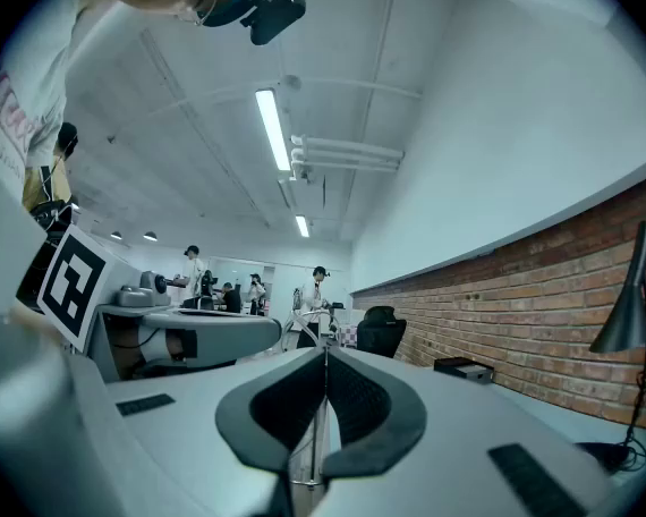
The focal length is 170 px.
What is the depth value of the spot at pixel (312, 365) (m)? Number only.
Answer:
0.09
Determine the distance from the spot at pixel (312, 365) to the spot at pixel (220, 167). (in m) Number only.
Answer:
3.91
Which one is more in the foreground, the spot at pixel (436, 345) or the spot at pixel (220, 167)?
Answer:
spot at pixel (436, 345)
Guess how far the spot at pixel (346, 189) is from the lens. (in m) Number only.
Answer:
3.16
